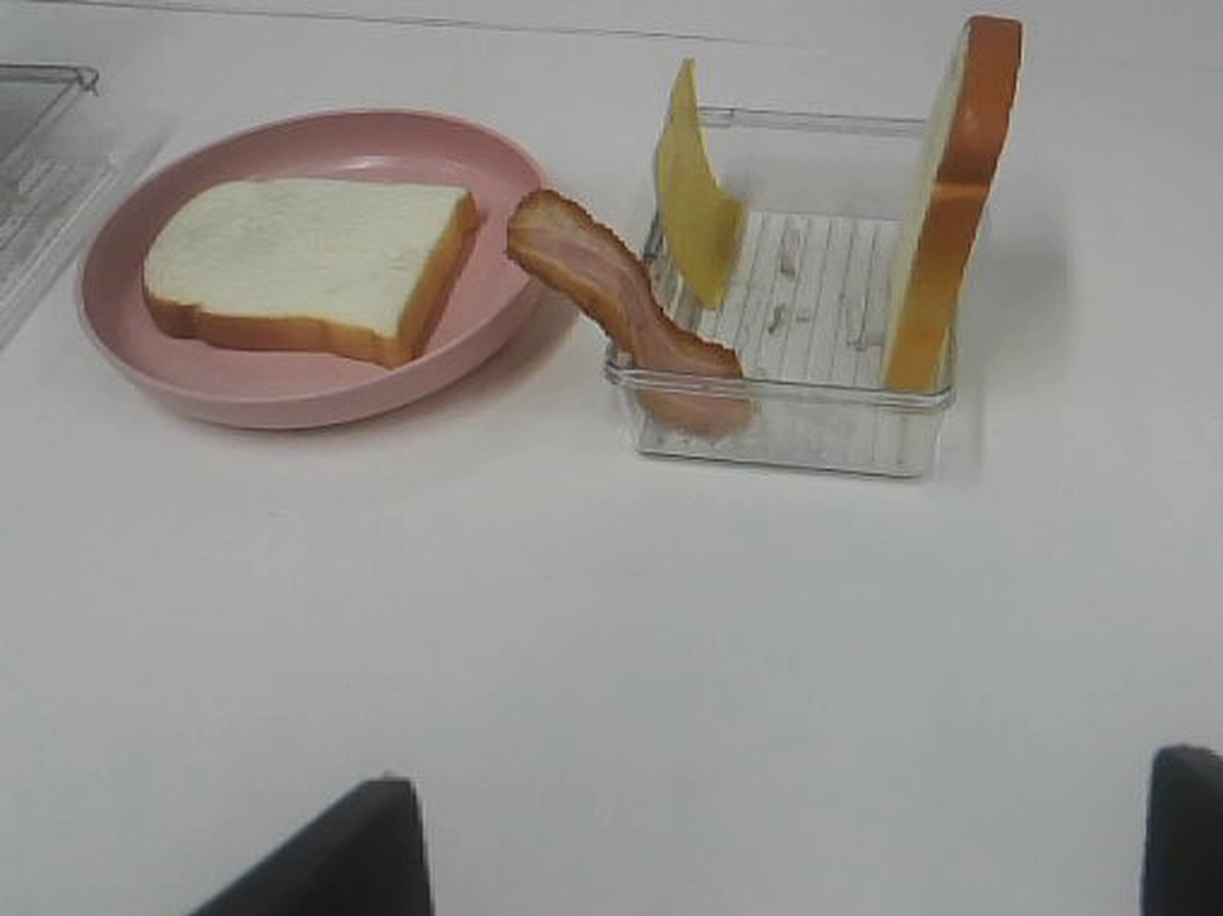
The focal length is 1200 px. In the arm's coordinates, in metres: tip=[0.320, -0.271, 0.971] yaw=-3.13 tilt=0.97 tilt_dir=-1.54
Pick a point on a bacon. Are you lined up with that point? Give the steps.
Bacon: at (558, 241)
Going straight down, the gripper lands: below the picture
Offset right in the picture ≈ -0.076 m
Offset up in the picture ≈ 0.301 m
Picture right, in the arm's axes = (cos(yaw), sin(yaw)) = (cos(-3.13), sin(-3.13)) = (-1.000, -0.012)
Picture up, in the arm's axes = (-sin(yaw), cos(yaw)) = (0.012, -1.000)
Move = offset right · picture right + offset up · picture up = -0.076 · (-1.000, -0.012) + 0.301 · (0.012, -1.000) = (0.080, -0.300) m
Goal = tip + move = (0.320, -0.271) + (0.080, -0.300) = (0.400, -0.571) m
Distance to move = √(0.080² + (-0.300)²) = 0.310 m
Lined up (within 0.02 m)? 0.310 ≥ 0.02, so no
